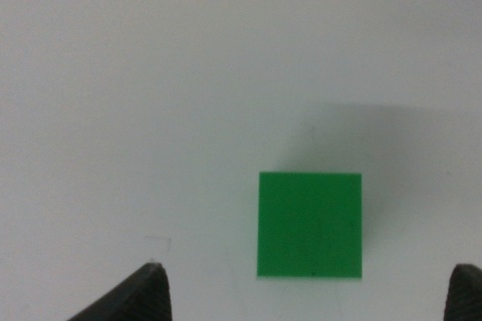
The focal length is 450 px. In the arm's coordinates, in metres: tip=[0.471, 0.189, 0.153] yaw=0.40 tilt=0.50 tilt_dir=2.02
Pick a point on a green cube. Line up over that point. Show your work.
Green cube: at (309, 225)
Spot straight below the gripper: (301, 275)
Gap right in the picture: about 0.004 m
Gap up in the picture: about 0.023 m
Picture right, in the arm's axes = (cos(yaw), sin(yaw)) = (cos(0.40), sin(0.40)) = (0.921, 0.389)
Picture up, in the arm's axes = (-sin(yaw), cos(yaw)) = (-0.389, 0.921)
Move = gap right * picture right + gap up * picture up = 0.004 * (0.921, 0.389) + 0.023 * (-0.389, 0.921) = (-0.005, 0.023) m
Target = tip + move = (0.471, 0.189) + (-0.005, 0.023) = (0.466, 0.212) m
Length of the move = sqrt((-0.005)^2 + 0.023^2) = 0.024 m
Lined up to begin with (within 0.02 m)? 0.024 >= 0.02, so no
